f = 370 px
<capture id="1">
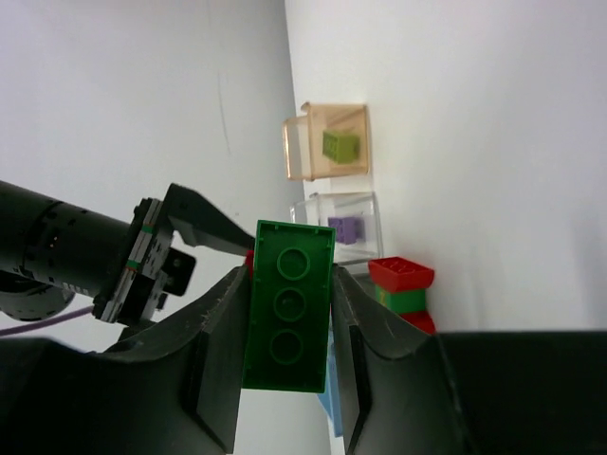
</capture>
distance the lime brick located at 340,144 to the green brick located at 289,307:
27.2 cm.
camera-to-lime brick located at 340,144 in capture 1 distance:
38.8 cm.
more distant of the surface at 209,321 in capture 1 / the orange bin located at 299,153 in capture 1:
The orange bin located at 299,153 in capture 1.
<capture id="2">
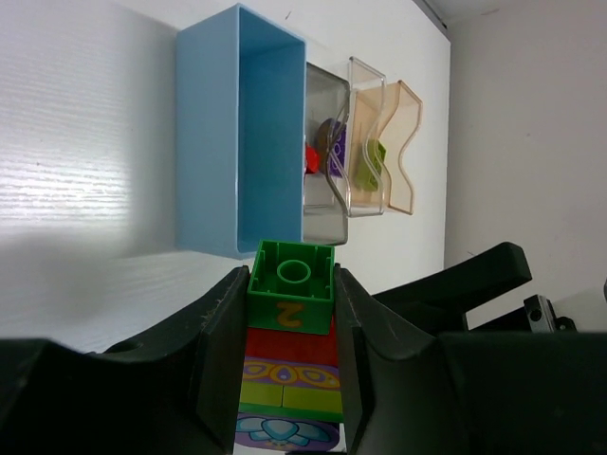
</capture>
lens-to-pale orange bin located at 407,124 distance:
52.9 cm.
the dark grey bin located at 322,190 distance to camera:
39.4 cm.
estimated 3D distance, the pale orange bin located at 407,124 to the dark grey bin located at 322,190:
21.4 cm.
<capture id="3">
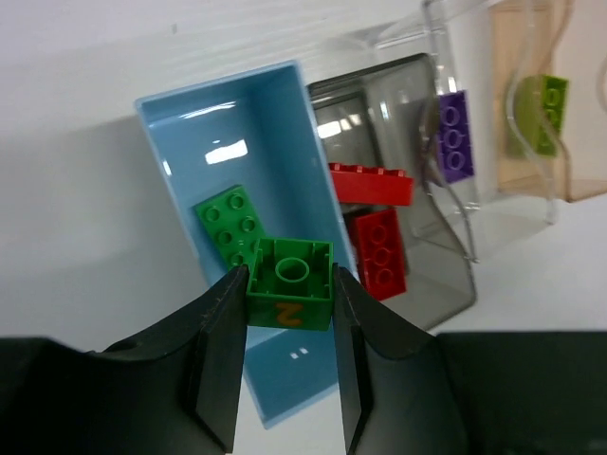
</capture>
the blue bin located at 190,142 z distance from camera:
22.0 cm.
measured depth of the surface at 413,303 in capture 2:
21.3 cm.
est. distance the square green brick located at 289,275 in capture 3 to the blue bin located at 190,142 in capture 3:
11.8 cm.
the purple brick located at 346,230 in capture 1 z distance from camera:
42.7 cm.
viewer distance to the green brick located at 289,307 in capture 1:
14.6 cm.
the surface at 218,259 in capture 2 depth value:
32.7 cm.
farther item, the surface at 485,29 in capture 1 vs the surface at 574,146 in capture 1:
The surface at 485,29 in capture 1.
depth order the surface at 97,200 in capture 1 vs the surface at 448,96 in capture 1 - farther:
The surface at 97,200 in capture 1.
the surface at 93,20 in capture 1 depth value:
70.9 cm.
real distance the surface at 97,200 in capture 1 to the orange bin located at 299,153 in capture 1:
43.0 cm.
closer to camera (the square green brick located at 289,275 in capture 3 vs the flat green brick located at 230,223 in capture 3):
The square green brick.
